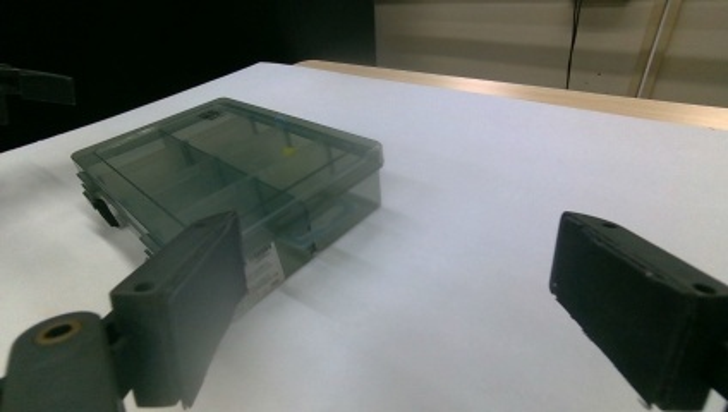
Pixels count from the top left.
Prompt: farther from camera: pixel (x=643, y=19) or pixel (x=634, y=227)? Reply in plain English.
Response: I'd go with pixel (x=643, y=19).

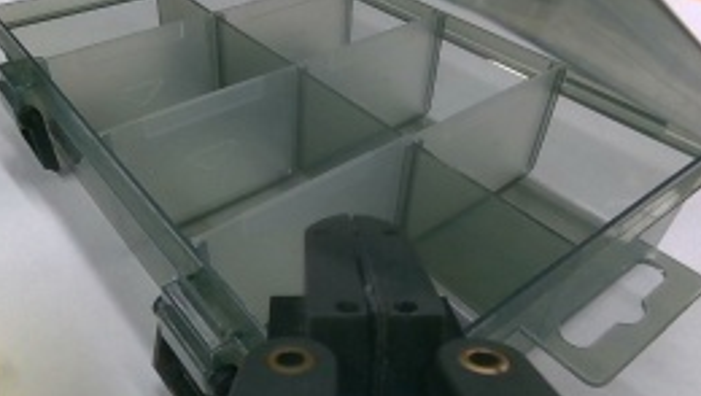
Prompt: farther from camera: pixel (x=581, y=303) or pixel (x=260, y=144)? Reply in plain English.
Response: I'd go with pixel (x=260, y=144).

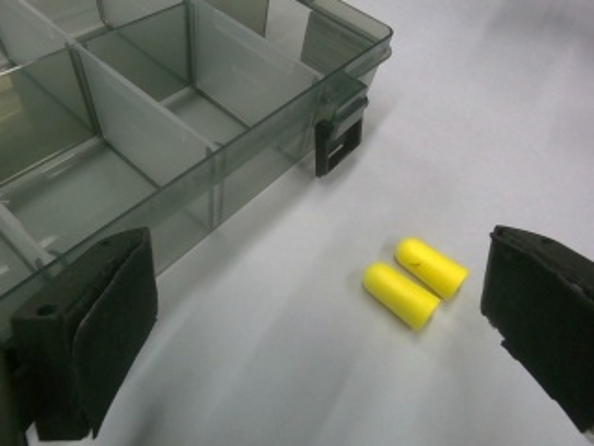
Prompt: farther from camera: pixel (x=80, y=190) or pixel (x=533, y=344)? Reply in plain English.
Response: I'd go with pixel (x=80, y=190).

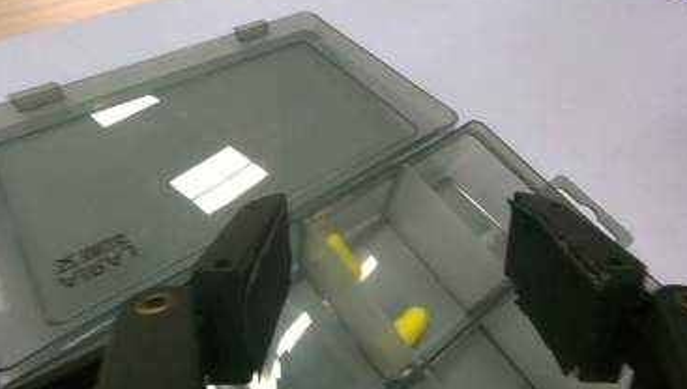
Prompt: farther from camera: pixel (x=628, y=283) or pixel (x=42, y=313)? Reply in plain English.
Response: I'd go with pixel (x=42, y=313).

